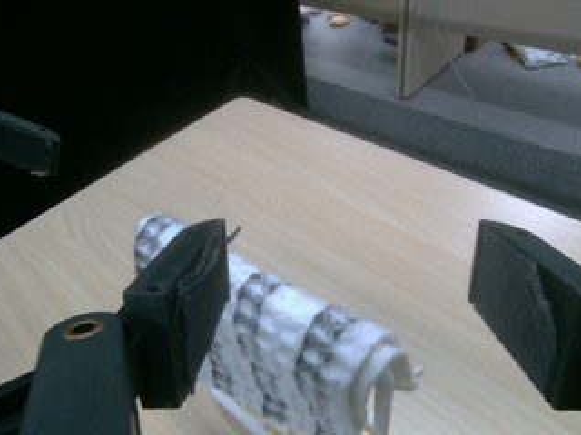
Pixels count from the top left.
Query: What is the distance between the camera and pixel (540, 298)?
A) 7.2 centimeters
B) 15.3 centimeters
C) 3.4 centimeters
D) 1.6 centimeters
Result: A)
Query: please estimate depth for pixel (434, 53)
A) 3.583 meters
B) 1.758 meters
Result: B)
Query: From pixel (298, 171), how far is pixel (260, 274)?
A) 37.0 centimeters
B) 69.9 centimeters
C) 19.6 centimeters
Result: A)
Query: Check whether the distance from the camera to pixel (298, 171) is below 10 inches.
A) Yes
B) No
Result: B)
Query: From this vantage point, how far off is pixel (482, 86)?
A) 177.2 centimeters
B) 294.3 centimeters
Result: A)
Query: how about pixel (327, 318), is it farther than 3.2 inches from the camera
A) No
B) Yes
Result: B)
